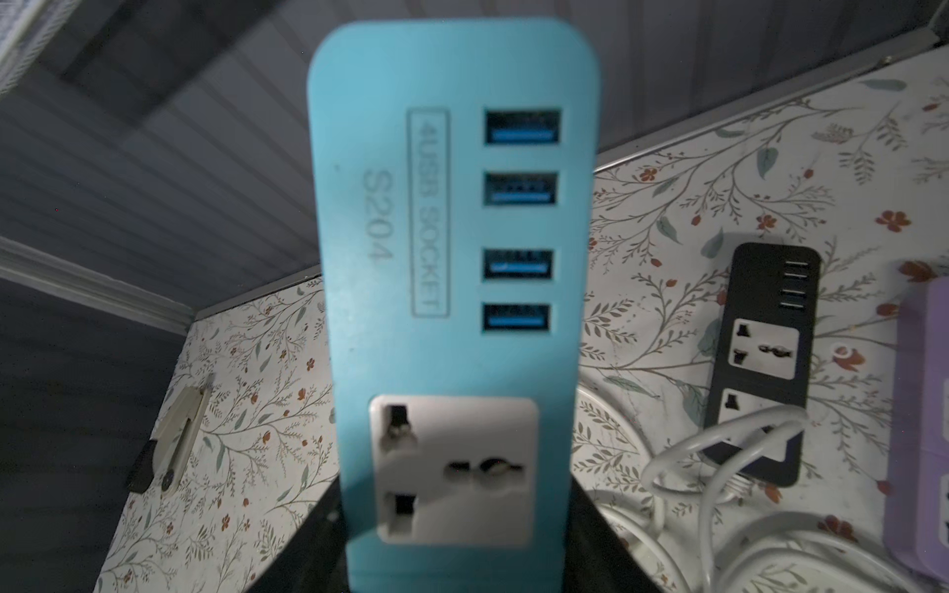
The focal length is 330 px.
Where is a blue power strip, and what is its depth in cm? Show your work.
Position in the image: (456, 109)
Opposite edges: (327, 305), (582, 305)
Size in the image = 582 − 327 = 255 px
Real size ≈ 4.5 cm
Distance from the camera = focal length × real size ÷ size in the image = 330 × 4.5 ÷ 255 = 5.8 cm
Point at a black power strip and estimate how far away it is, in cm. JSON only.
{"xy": [762, 357], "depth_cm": 22.7}
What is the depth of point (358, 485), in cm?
6.8
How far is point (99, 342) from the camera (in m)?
0.631
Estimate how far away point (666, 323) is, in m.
0.289
